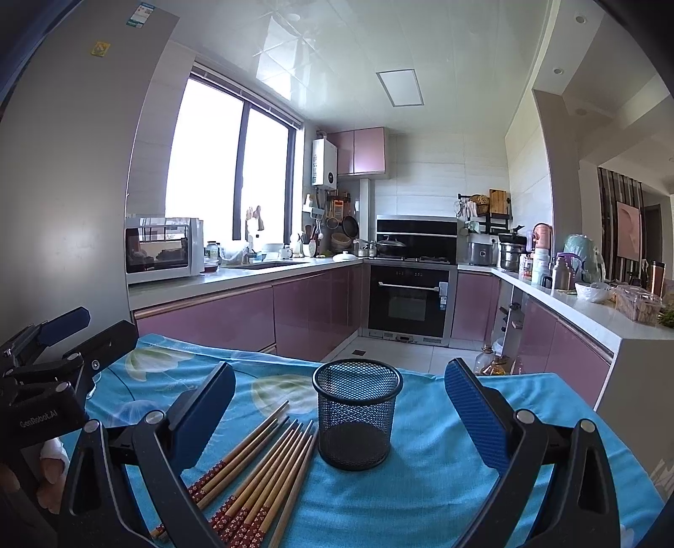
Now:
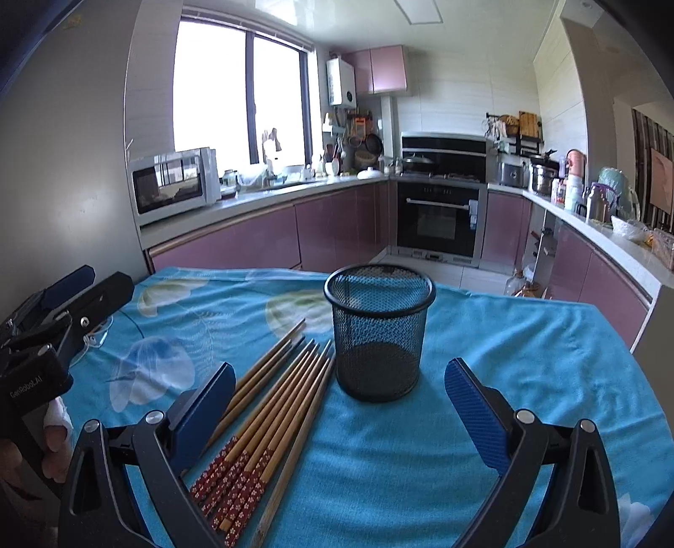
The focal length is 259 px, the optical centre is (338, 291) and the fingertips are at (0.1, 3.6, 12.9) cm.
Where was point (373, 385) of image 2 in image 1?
[351, 457]
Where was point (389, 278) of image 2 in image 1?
[364, 371]
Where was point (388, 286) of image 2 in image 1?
[363, 378]
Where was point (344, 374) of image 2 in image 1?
[326, 448]
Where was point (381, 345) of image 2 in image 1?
[357, 425]
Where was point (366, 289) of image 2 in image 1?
[344, 380]
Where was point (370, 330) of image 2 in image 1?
[348, 413]
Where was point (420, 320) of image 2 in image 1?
[390, 405]
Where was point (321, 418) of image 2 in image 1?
[307, 483]
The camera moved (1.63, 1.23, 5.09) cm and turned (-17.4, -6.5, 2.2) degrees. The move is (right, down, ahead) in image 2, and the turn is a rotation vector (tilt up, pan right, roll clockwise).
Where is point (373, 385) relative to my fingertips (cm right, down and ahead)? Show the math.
Match in image 1: (351, 457)
Lens distortion: too large to triangulate
Estimated depth ≈ 20.6 cm
Right of the camera ≈ 2.9 cm
Down from the camera ≈ 7.9 cm
From the fingertips = (right, down, depth) - fingertips = (2.9, 7.9, 20.6) - (0.1, 3.6, 12.9) = (2.8, 4.3, 7.7) cm
If I closed now, would that point be between the fingertips? no
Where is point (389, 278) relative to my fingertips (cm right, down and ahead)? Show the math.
Match in image 1: (364, 371)
Lens distortion: too large to triangulate
Estimated depth ≈ 23.4 cm
Right of the camera = (x - centre x) × depth / focal length = (389 - 338) × 23.4 / 259 = 4.6 cm
Down from the camera = (y - centre y) × depth / focal length = (278 - 291) × 23.4 / 259 = -1.2 cm
From the fingertips = (right, down, depth) - fingertips = (4.6, -1.2, 23.4) - (0.1, 3.6, 12.9) = (4.5, -4.8, 10.5) cm
If I closed now, would that point be between the fingertips? no
